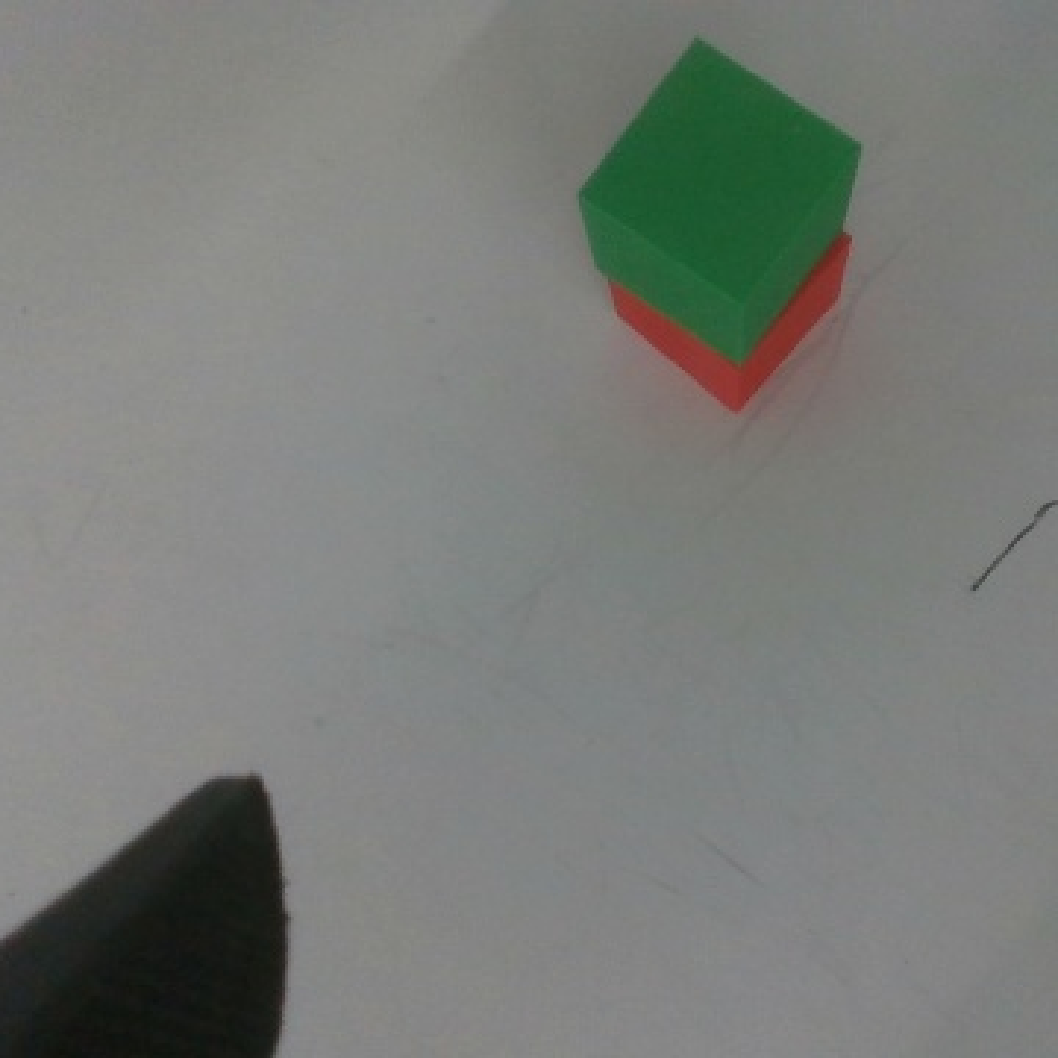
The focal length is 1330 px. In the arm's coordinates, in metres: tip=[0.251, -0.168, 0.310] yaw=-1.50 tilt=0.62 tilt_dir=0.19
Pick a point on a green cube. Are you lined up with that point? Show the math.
Green cube: pixel (715, 192)
Going straight down, the gripper lands at: (764, 849)
Error right in the image ~ 0.000 m
Error up in the image ~ 0.149 m
Image right, in the arm's axes = (cos(yaw), sin(yaw)) = (cos(-1.50), sin(-1.50)) = (0.071, -0.997)
Image up, in the arm's axes = (-sin(yaw), cos(yaw)) = (0.997, 0.071)
Move = error right * image right + error up * image up = 0.000 * (0.071, -0.997) + 0.149 * (0.997, 0.071) = (0.149, 0.011) m
Target = tip + move = (0.251, -0.168) + (0.149, 0.011) = (0.400, -0.157) m
Distance to move = sqrt(0.149**2 + 0.011**2) = 0.149 m
Lined up (within 0.02 m)? 0.149 >= 0.02, so no
